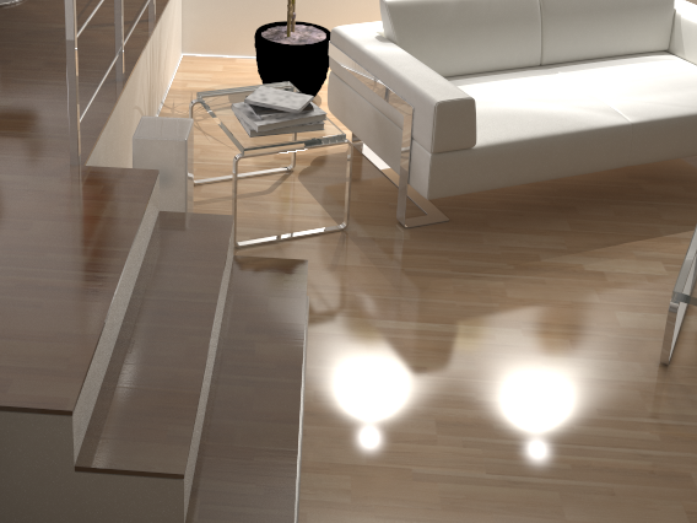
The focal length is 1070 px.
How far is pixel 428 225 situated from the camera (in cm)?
423

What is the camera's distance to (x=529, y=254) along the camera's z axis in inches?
161

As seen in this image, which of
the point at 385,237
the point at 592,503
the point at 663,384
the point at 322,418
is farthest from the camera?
the point at 385,237

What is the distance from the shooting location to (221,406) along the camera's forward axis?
9.80 ft

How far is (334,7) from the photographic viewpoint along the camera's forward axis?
5553mm

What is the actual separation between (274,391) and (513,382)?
787 mm

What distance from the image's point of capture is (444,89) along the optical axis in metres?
3.90

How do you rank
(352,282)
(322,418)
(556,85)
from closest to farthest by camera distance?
(322,418), (352,282), (556,85)

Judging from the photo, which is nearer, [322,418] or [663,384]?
[322,418]

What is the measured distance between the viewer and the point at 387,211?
430 centimetres

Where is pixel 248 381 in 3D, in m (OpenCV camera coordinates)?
(-0.28, 0.32, 3.09)

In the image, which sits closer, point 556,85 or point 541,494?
point 541,494

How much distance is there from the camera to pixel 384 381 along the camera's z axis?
339 cm

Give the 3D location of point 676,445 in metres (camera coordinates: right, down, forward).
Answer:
(0.90, 0.49, 3.25)

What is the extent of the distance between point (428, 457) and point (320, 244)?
1137mm

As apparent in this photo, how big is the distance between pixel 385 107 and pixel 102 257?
4.99ft

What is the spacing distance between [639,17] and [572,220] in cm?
112

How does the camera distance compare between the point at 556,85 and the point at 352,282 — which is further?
the point at 556,85

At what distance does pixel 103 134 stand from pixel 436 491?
5.48 ft

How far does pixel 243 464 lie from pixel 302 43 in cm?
265

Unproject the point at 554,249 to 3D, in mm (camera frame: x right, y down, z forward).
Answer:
(755, -53, 4134)

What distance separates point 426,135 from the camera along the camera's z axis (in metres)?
3.90

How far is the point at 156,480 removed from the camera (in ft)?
8.37
